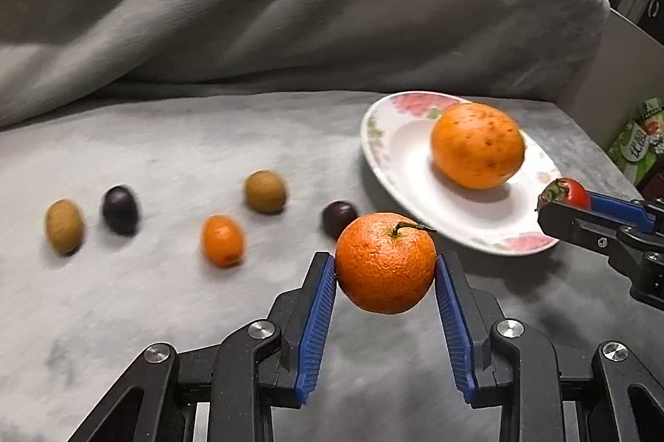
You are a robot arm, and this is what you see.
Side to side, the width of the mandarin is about 3.4 cm.
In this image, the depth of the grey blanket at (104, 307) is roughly 12.8 cm.
